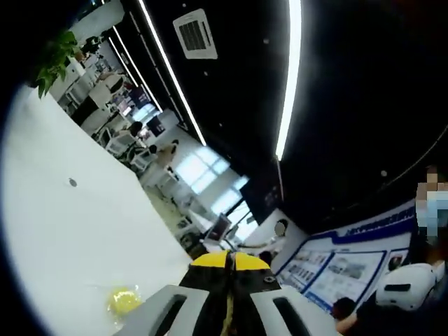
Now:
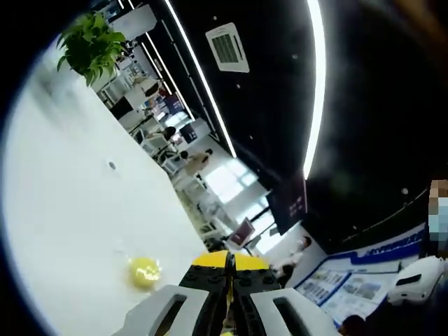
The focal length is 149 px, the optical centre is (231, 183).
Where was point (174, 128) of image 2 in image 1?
[141, 123]
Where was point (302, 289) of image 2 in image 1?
[286, 271]
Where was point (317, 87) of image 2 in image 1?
[290, 71]
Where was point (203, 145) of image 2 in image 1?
[171, 136]
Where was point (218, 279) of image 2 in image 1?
on the gripper
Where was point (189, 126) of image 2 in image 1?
[156, 118]
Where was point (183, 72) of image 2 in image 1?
[149, 63]
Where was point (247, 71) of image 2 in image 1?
[215, 57]
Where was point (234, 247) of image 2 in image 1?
[213, 243]
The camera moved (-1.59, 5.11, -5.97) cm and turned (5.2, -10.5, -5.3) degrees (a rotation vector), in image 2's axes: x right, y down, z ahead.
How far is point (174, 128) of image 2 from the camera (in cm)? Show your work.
Match in image 1: (141, 123)
Lens distortion: too large to triangulate
Depth by eye ≈ 236.8 cm
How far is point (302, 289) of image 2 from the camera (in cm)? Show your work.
Match in image 1: (286, 271)
Lens distortion: too large to triangulate
Depth by eye ≈ 261.7 cm
